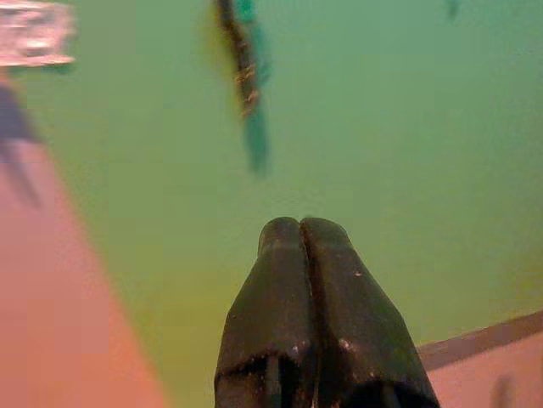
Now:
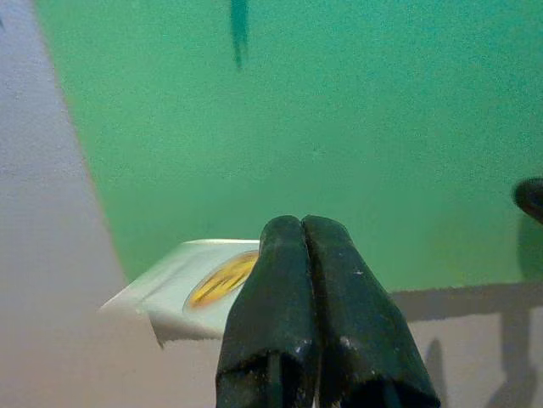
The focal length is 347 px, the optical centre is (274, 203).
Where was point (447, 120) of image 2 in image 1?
[458, 192]
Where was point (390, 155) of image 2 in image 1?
[410, 229]
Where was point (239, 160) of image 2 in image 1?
hidden
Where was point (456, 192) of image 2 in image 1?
[470, 248]
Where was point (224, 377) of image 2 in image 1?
on the gripper
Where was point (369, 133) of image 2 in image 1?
[390, 215]
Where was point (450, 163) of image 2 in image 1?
[463, 226]
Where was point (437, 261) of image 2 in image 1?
[459, 308]
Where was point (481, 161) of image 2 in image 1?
[490, 219]
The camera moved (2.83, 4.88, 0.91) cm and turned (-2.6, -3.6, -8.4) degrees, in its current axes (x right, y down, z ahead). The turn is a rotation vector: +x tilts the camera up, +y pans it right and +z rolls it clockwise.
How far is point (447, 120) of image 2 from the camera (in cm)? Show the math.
Match in image 1: (458, 192)
Lens distortion: small
With the camera's turn undone = (458, 192) rotated by (2.6, 3.6, 8.4) degrees = (488, 205)
Shift in y = 205 - 120 = 85 px
Pixels from centre = 205 - 203 = 2 px
Depth = (focal length · move down - pixels from centre · move ahead) / shift = (347 · 4.88 - 2 · 0.91) / 85 = (1693.36 - 1.82) / 85 = 1691.54 / 85 = 19.9 cm
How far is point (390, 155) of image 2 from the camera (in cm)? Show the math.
Match in image 1: (410, 229)
Lens distortion: small
With the camera's turn undone = (410, 229) rotated by (2.6, 3.6, 8.4) degrees = (431, 235)
Shift in y = 235 - 155 = 80 px
Pixels from centre = 235 - 203 = 32 px
Depth = (focal length · move down - pixels from centre · move ahead) / shift = (347 · 4.88 - 32 · 0.91) / 80 = (1693.36 - 29.12) / 80 = 1664.24 / 80 = 20.8 cm
